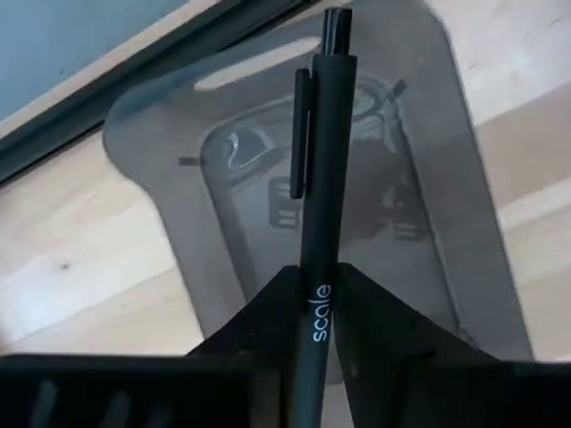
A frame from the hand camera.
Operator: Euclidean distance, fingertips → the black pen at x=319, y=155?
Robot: 3.8cm.
